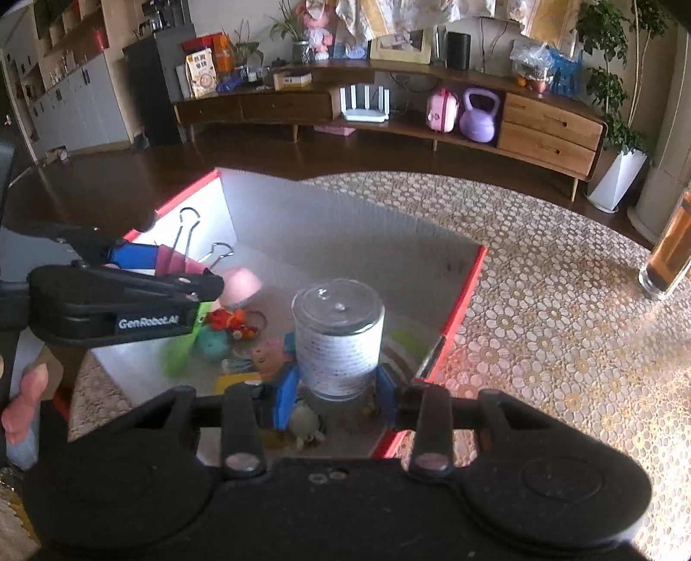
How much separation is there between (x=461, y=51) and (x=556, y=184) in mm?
850

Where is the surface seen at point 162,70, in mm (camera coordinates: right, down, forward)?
(-1171, -1482, 1496)

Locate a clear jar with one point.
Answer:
(338, 342)

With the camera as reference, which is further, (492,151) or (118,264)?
(492,151)

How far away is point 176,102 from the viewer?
1692 mm

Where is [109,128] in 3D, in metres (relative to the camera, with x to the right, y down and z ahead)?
(-2.049, -1.480, 2.034)

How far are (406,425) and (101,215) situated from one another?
6.756 ft

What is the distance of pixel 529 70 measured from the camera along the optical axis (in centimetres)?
100.9

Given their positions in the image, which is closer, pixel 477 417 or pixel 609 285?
pixel 477 417

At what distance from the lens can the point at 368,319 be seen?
11.8cm

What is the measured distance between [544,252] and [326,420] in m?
0.337

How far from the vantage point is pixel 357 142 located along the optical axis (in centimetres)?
167.7

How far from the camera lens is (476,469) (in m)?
0.052

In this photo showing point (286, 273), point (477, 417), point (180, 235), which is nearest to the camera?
point (477, 417)

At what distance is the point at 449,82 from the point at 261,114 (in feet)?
3.422

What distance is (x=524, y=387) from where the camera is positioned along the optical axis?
245 mm

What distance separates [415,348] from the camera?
0.229m

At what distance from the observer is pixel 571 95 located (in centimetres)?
109.3
